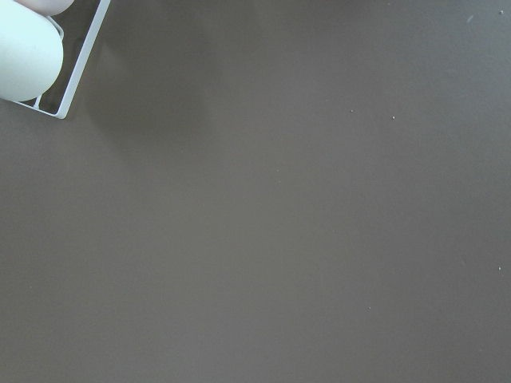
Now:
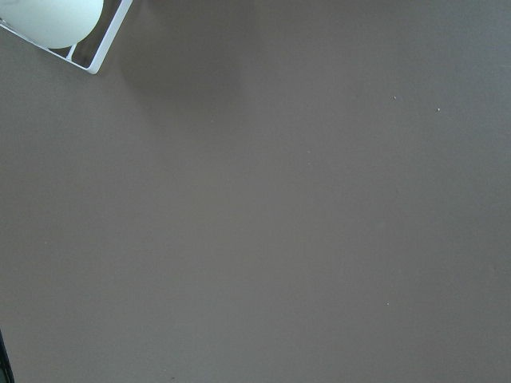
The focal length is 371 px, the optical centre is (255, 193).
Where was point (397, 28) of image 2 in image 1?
[345, 46]
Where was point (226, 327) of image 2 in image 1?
[218, 350]
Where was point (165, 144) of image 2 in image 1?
[139, 179]
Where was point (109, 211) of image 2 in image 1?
[91, 250]
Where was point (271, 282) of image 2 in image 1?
[257, 300]
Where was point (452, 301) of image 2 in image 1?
[430, 296]
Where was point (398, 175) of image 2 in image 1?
[364, 183]
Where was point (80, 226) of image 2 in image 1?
[63, 268]
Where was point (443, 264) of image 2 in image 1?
[417, 262]
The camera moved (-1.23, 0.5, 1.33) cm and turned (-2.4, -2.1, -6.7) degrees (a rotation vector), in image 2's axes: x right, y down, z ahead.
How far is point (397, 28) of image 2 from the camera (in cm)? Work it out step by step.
Same point in image 1: (345, 46)
Lens distortion: small
Corrected for the turn = (345, 46) rotated by (2.4, 2.1, 6.7) degrees = (379, 39)
Parallax in x = 379 - 397 = -18 px
Pixels from centre = 379 - 255 = 124 px
Depth = (focal length * move right - pixels from centre * move ahead) / parallax = (371 * (-1.23) - 124 * 1.33) / (-18) = (-456.33 - 164.92) / (-18) = -621.25 / (-18) = 34.5 cm
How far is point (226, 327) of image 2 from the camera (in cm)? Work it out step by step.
Same point in image 1: (218, 350)
Lens distortion: small
Corrected for the turn = (218, 350) rotated by (2.4, 2.1, 6.7) degrees = (215, 327)
Parallax in x = 215 - 226 = -11 px
Pixels from centre = 215 - 255 = -40 px
Depth = (focal length * move right - pixels from centre * move ahead) / parallax = (371 * (-1.23) - (-40) * 1.33) / (-11) = (-456.33 - (-53.2)) / (-11) = -403.13 / (-11) = 36.6 cm
